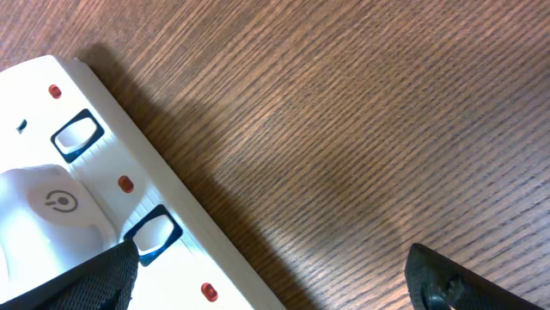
Expressed in the hand's own frame, the displacement to the power strip is 0.10 m left, 0.05 m up and 0.05 m forward.
